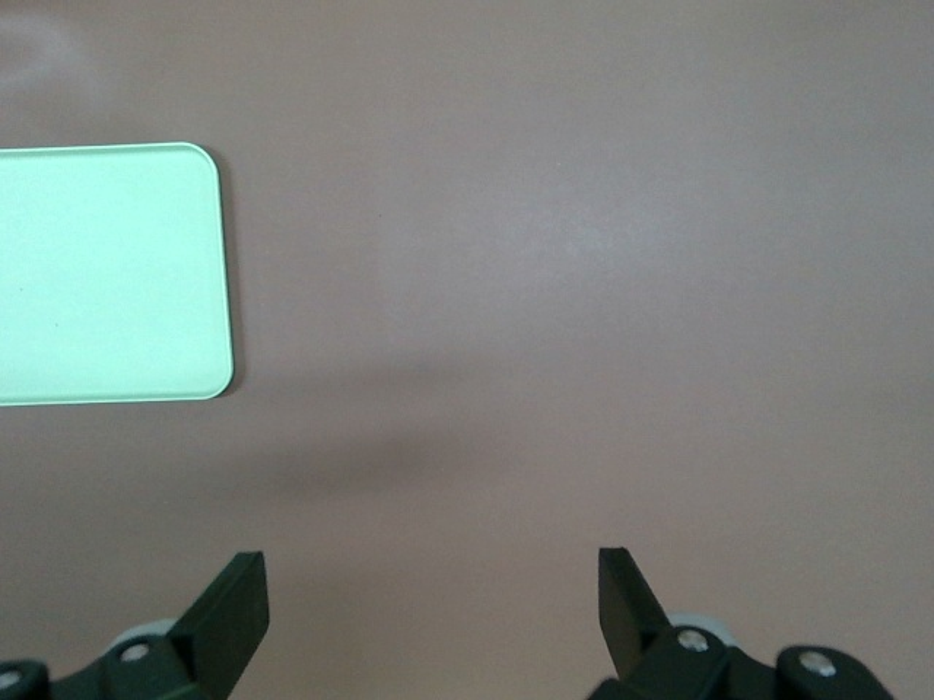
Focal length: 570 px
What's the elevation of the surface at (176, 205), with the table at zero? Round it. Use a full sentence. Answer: Measured up from the table, the surface at (176, 205) is at 0.00 m.
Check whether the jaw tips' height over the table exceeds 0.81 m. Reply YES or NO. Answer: NO
